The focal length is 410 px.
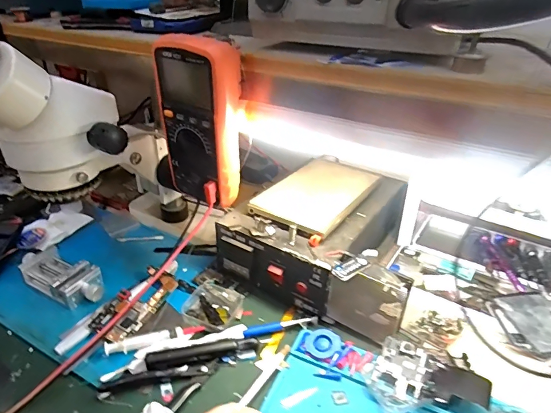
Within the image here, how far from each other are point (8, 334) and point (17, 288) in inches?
2.95

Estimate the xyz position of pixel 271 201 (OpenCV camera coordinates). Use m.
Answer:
(-0.006, -0.007, 0.548)

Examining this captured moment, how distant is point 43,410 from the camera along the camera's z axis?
14.98 inches

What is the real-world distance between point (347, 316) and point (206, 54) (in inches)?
12.80

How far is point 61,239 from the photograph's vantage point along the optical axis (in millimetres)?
619

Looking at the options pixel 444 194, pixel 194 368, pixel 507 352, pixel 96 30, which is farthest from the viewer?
pixel 444 194

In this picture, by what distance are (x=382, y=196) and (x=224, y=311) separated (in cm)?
27.5

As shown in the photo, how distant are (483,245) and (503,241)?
0.178 feet

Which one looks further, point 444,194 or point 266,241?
point 444,194

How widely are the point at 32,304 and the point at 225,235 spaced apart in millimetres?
265

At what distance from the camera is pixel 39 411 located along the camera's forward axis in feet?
1.25

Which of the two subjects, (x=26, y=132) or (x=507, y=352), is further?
(x=507, y=352)

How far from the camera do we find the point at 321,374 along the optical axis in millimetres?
433

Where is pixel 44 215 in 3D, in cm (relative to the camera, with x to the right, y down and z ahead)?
(-39.1, 1.6, 65.8)

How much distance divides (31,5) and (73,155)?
0.40 meters

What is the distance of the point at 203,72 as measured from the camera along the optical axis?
1.239 feet

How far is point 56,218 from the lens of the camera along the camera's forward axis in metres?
0.67

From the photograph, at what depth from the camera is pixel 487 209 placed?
57.1 centimetres

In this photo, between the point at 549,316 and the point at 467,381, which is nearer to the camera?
the point at 467,381

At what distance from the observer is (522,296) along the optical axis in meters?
0.53

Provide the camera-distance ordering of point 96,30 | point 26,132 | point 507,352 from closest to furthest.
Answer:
1. point 26,132
2. point 507,352
3. point 96,30

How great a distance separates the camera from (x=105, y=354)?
0.43 metres

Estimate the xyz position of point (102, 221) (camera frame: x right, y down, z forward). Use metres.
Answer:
(-0.296, 0.025, 0.670)
